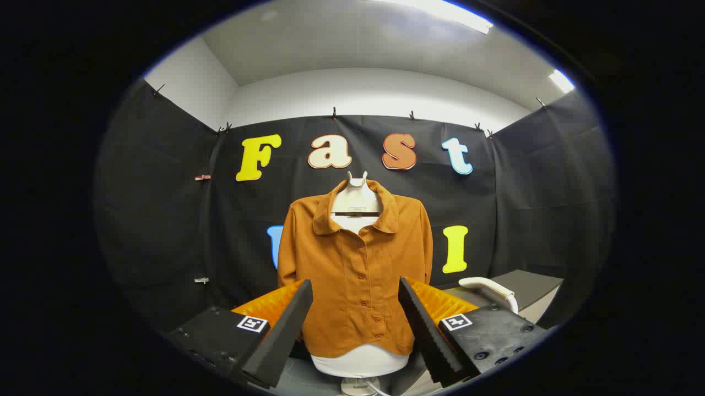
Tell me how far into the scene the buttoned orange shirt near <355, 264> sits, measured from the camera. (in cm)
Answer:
43.8
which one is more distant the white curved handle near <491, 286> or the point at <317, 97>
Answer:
point at <317, 97>
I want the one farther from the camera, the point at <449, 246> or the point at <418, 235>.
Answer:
point at <449, 246>
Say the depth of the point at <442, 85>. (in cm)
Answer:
115.3
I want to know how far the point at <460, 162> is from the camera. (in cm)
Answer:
96.9
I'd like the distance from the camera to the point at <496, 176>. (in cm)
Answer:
99.2
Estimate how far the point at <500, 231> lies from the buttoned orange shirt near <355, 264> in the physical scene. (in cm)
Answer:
107.5
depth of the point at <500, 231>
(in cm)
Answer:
90.8
